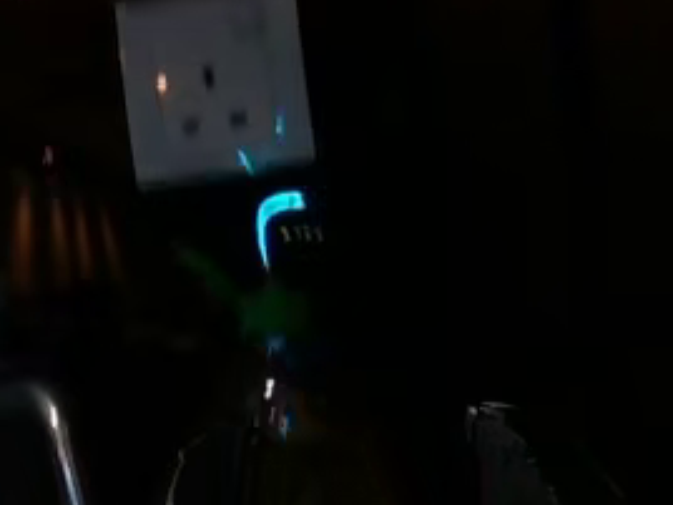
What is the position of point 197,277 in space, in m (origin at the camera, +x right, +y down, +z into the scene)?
(-0.054, 0.010, 0.388)

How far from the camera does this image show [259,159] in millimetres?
423

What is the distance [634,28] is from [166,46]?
0.627ft

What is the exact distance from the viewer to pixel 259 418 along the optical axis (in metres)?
0.365

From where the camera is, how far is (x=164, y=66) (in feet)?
1.398

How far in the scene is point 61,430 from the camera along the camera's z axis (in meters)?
0.258

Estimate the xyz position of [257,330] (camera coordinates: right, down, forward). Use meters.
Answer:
(-0.029, 0.028, 0.365)

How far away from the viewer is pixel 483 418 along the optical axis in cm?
9.7

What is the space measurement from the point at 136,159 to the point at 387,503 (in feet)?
0.587

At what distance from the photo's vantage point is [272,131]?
0.422m

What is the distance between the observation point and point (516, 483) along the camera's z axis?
0.090 metres

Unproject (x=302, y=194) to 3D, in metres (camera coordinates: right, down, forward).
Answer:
(-0.014, -0.024, 0.422)

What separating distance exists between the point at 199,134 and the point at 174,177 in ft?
0.069

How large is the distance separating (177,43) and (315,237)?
0.100 meters

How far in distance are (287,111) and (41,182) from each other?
112 millimetres

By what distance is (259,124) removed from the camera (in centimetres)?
42.3

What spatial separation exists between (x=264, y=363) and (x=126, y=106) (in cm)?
13.5

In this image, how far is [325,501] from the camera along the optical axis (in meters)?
0.359
